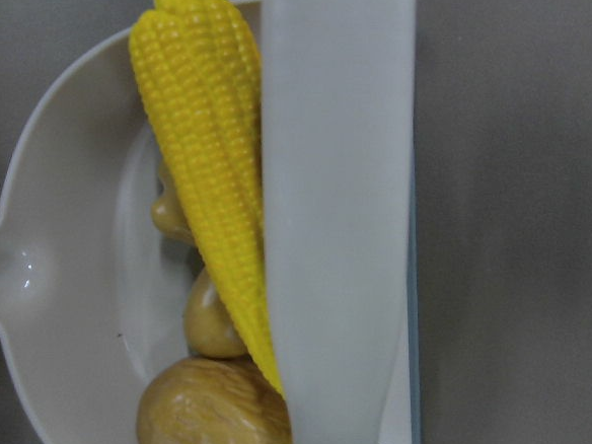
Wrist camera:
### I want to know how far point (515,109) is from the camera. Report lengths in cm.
20.2cm

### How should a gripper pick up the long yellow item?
Close the jaws gently across its narrow width near the middle, keeping clear of the bowl's rim.

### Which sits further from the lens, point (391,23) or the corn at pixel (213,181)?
the corn at pixel (213,181)

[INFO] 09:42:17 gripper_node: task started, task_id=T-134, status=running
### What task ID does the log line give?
The log line gives the task ID T-134.

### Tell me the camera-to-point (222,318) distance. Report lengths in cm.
20.9cm

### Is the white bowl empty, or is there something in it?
Something in it

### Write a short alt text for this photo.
A yellow corn cob and some brownish, rounded items in a white bowl, partly hidden by a pale flat strip.

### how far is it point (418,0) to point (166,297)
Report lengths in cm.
19.1cm

